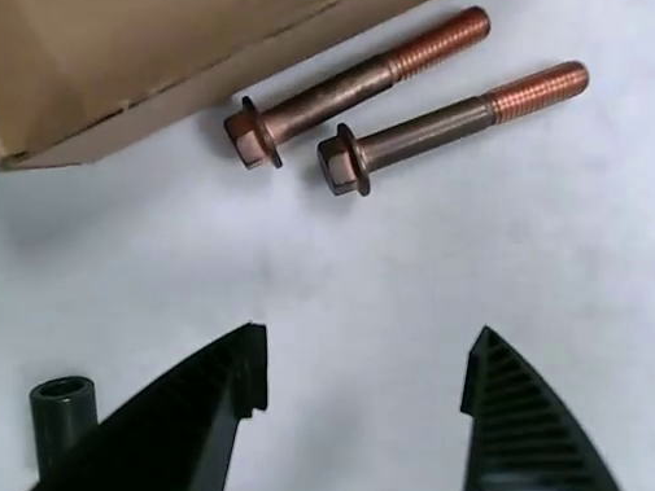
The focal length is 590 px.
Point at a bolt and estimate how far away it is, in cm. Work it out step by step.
Location: (348, 159)
Edges: (324, 173), (534, 74)
Apparent size = sqrt((534 - 324)^2 + (173 - 74)^2) = 232 px
Actual size: about 5.9 cm
Depth = focal length * actual size / apparent size = 590 * 5.9 / 232 = 15.0 cm
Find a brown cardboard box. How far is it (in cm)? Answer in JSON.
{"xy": [70, 52], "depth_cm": 14.9}
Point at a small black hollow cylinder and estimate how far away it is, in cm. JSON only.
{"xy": [65, 415], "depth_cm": 16.0}
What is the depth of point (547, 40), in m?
0.15
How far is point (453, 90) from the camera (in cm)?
15.2
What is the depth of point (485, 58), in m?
0.15
